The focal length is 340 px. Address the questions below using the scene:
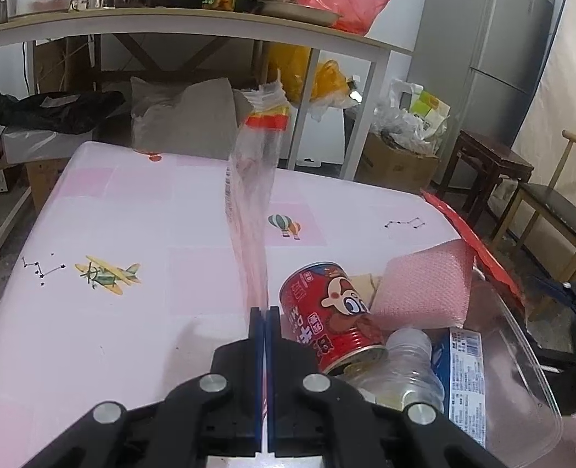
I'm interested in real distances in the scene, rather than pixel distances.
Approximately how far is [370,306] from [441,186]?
1471mm

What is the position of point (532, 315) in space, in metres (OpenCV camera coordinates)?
(1.006, 0.329, 1.084)

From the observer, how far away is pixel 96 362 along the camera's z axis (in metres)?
0.22

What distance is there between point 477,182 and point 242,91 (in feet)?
4.15

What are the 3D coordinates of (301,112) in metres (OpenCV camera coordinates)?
(0.056, -0.480, 1.273)

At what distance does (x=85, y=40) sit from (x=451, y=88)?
1940 millimetres

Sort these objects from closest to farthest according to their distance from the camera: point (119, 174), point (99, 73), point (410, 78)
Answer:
point (119, 174), point (99, 73), point (410, 78)

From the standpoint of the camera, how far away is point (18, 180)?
3.749ft

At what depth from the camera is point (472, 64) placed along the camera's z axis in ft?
4.71

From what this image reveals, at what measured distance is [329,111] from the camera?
1613 millimetres

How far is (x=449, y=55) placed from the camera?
1584mm

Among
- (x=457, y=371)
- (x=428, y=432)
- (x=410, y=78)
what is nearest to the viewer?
(x=428, y=432)

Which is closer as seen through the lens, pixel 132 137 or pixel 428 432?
pixel 428 432

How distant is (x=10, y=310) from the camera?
0.23 metres

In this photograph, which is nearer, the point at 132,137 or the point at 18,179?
the point at 132,137

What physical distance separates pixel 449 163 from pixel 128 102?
1.45 meters

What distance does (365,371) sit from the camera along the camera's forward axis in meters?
0.22

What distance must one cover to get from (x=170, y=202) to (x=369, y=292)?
27.6 cm

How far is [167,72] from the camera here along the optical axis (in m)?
1.36

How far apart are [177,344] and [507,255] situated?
1673 millimetres

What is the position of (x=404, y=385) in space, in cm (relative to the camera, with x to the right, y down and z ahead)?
(7.7, 9.8, 19.4)

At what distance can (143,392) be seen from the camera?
0.22 metres

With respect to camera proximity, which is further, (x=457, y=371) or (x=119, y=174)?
(x=119, y=174)
